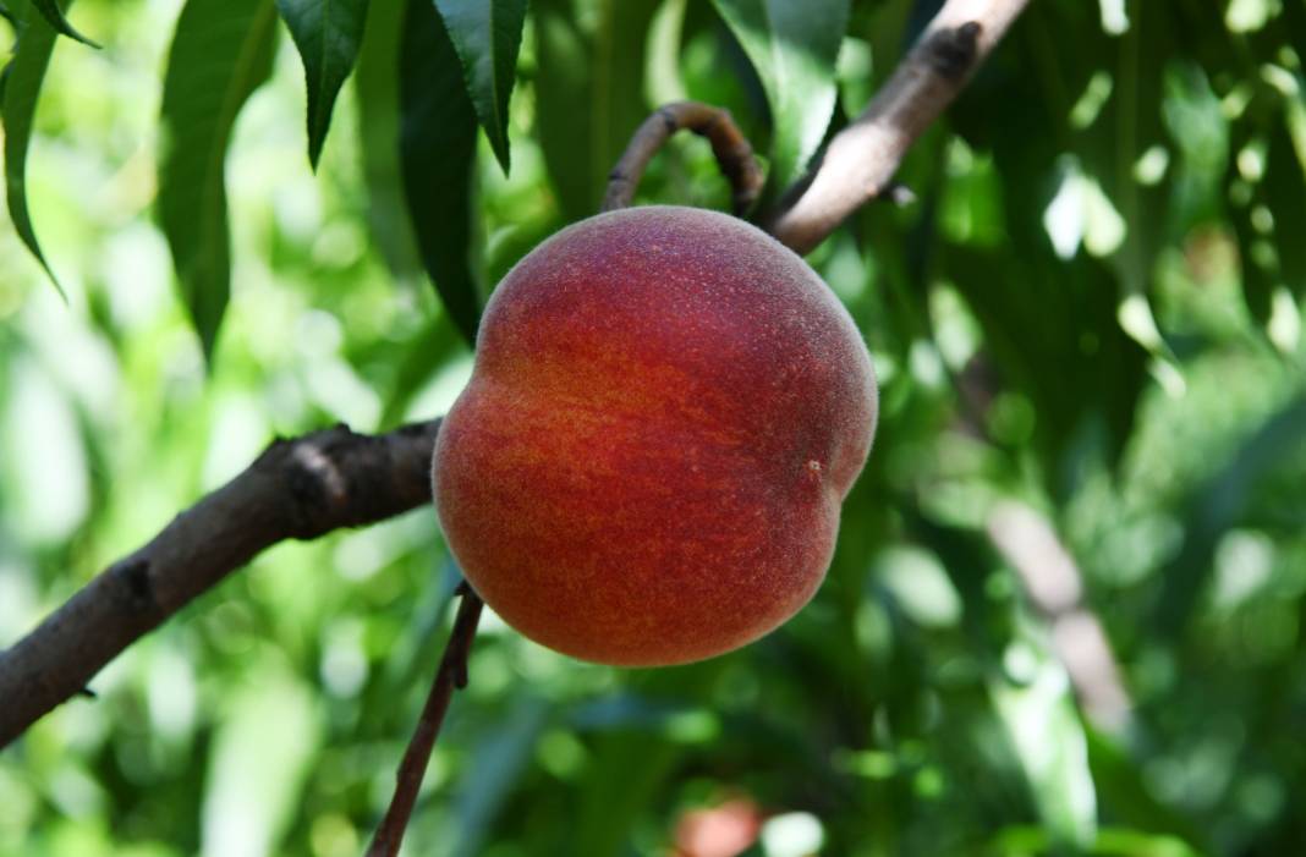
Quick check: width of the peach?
Roughly 0.075 meters.
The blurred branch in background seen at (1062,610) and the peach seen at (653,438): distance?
approx 0.521 meters
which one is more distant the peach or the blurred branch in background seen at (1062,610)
Farther: the blurred branch in background
